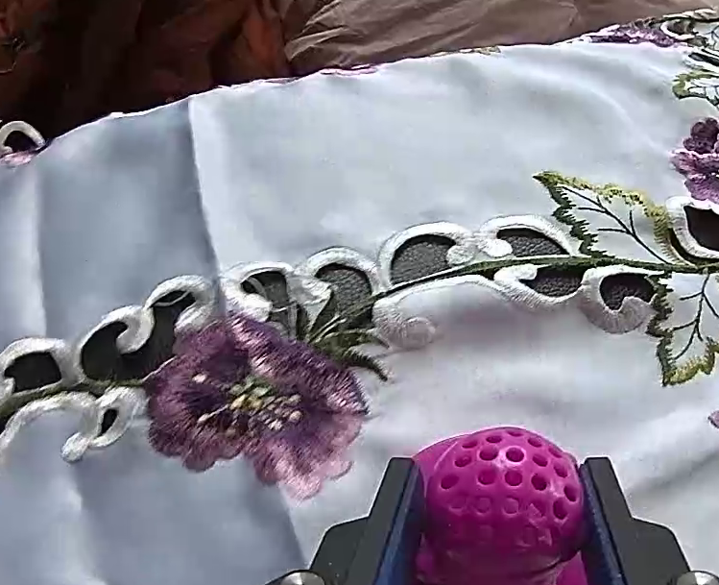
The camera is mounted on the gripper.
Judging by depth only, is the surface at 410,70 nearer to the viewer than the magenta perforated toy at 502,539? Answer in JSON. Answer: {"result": false}
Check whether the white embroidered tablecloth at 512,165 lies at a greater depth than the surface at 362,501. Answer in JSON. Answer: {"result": true}
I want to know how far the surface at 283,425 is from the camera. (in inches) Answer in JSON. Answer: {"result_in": 5.9}
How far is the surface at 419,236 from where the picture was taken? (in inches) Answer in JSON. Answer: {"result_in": 7.5}
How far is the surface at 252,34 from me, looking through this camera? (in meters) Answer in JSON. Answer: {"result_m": 0.394}
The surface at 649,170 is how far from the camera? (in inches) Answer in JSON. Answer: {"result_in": 8.3}
